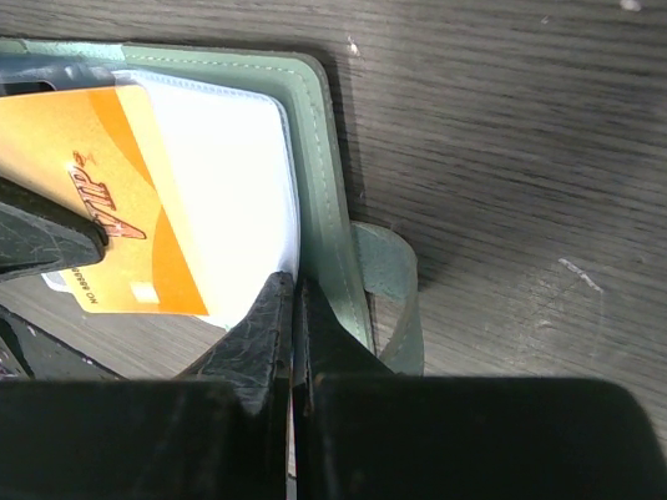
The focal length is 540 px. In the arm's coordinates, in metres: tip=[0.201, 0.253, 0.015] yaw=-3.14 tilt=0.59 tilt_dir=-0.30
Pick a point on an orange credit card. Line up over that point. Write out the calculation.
Orange credit card: pixel (70, 142)
Going straight down, the gripper lands at: (306, 275)
Offset right in the image: about -0.066 m
Offset up in the image: about 0.030 m
Image right, in the arm's axes = (cos(yaw), sin(yaw)) = (cos(-3.14), sin(-3.14)) = (-1.000, -0.002)
Image up, in the arm's axes = (-sin(yaw), cos(yaw)) = (0.002, -1.000)
Move = offset right * image right + offset up * image up = -0.066 * (-1.000, -0.002) + 0.030 * (0.002, -1.000) = (0.066, -0.030) m
New position = tip + move = (0.201, 0.253) + (0.066, -0.030) = (0.267, 0.223) m
Distance to move = sqrt(0.066^2 + (-0.030)^2) = 0.072 m
Lined up to begin with (within 0.02 m)? 0.072 >= 0.02, so no
